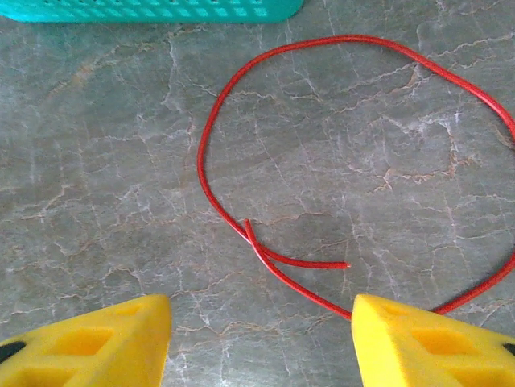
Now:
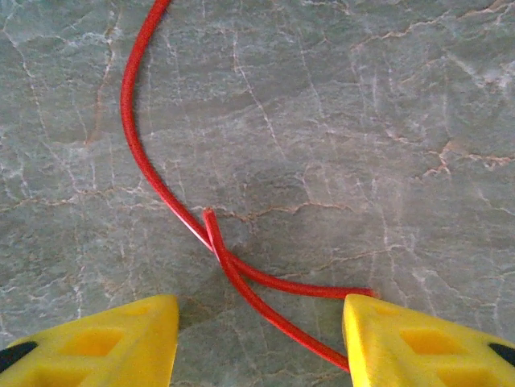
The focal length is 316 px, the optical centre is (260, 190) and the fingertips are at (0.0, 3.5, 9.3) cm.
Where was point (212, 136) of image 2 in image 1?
[247, 179]
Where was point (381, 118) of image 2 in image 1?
[344, 158]
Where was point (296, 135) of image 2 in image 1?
[294, 173]
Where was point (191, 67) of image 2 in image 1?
[233, 142]
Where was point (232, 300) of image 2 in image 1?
[264, 273]
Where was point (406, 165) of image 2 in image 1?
[363, 185]
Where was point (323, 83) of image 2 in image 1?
[307, 142]
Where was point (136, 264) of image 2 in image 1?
[209, 254]
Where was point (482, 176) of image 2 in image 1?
[413, 188]
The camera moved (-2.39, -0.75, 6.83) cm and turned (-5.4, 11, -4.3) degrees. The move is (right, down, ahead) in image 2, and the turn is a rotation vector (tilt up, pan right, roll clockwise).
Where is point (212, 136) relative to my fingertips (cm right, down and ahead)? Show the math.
Same point in image 1: (247, 179)
Lens distortion: small
Corrected for the turn = (247, 179) rotated by (5.4, -11, 4.3) degrees = (187, 145)
Disparity in x = 187 − 212 = -25 px
Pixels from centre = 187 − 260 = -73 px
Depth = (focal length × move right − pixels from centre × move ahead) / disparity = (316 × (-2.39) − (-73) × 6.83) / (-25) = (-755.24 − (-498.59)) / (-25) = -256.65 / (-25) = 10.3 cm
Right of the camera = (x − centre x) × depth / focal length = (212 − 260) × 10.3 / 316 = -1.6 cm
Down from the camera = (y − centre y) × depth / focal length = (136 − 190) × 10.3 / 316 = -1.8 cm
Offset = (right, down, depth) − fingertips = (-1.6, -1.8, 10.3) − (0.0, 3.5, 9.3) = (-1.6, -5.3, 1.0) cm
Would the fingertips close on that exact spot? no
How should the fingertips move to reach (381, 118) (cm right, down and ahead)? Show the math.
Same point in image 1: (344, 158)
Lens distortion: small
Corrected for the turn = (344, 158) rotated by (5.4, -11, 4.3) degrees = (285, 133)
Disparity in x = 285 − 381 = -96 px
Pixels from centre = 285 − 260 = 25 px
Depth = (focal length × move right − pixels from centre × move ahead) / disparity = (316 × (-2.39) − 25 × 6.83) / (-96) = (-755.24 − 170.75) / (-96) = -925.99 / (-96) = 9.6 cm
Right of the camera = (x − centre x) × depth / focal length = (381 − 260) × 9.6 / 316 = 3.7 cm
Down from the camera = (y − centre y) × depth / focal length = (118 − 190) × 9.6 / 316 = -2.2 cm
Offset = (right, down, depth) − fingertips = (3.7, -2.2, 9.6) − (0.0, 3.5, 9.3) = (3.7, -5.7, 0.3) cm
Would the fingertips close on that exact spot? no
